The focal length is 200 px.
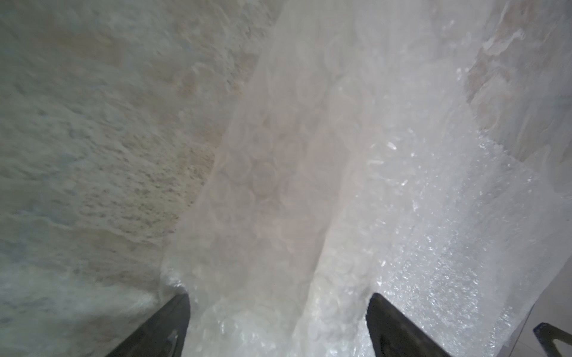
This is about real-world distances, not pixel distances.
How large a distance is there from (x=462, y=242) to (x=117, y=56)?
0.983ft

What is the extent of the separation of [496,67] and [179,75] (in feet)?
0.850

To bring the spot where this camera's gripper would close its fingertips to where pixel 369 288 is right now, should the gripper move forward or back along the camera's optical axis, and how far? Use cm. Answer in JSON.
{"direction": "forward", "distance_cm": 6.1}

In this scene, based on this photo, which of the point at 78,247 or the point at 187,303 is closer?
the point at 78,247

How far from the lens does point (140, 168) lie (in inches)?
2.85

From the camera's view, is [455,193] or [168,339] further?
[455,193]

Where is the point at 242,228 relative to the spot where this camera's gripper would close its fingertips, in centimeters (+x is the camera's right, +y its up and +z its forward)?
(-1.9, 2.9, 0.1)

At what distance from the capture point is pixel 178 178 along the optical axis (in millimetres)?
79

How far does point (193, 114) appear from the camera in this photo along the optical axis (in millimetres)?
76

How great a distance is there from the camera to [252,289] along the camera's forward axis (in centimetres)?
10.7

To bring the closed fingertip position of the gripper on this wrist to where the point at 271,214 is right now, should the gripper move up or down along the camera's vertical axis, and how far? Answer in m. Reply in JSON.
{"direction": "up", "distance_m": 0.035}

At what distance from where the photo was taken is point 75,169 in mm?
64

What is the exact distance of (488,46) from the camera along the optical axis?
0.539 feet

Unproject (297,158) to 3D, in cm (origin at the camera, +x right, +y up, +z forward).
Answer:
(0.8, 1.1, 10.1)

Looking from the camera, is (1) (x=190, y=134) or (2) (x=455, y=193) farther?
(2) (x=455, y=193)

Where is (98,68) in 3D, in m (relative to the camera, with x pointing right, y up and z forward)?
(-0.057, 0.033, 0.062)

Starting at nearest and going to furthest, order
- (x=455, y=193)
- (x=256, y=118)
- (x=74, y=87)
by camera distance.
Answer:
(x=74, y=87)
(x=256, y=118)
(x=455, y=193)

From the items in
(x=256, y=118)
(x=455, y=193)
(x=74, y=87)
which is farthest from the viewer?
(x=455, y=193)

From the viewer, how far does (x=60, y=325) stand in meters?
0.071

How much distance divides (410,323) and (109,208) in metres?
0.114

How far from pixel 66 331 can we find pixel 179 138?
0.077 meters

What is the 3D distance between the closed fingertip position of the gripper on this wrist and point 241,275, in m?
0.022

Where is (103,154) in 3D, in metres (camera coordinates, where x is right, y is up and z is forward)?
(-0.060, 0.009, 0.067)

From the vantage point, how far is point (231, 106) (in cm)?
8.2

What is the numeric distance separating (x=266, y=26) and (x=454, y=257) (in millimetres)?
262

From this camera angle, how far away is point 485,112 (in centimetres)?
18.5

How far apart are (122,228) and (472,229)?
300mm
